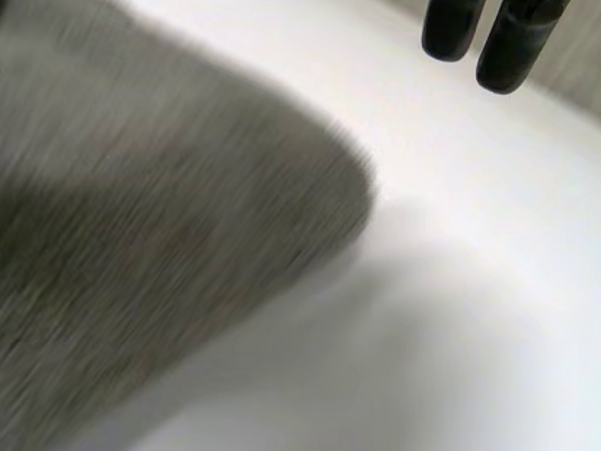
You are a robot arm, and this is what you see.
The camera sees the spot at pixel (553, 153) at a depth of 46.5 centimeters.
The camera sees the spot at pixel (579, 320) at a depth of 27.8 centimeters.
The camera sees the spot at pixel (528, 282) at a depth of 28.9 centimeters.
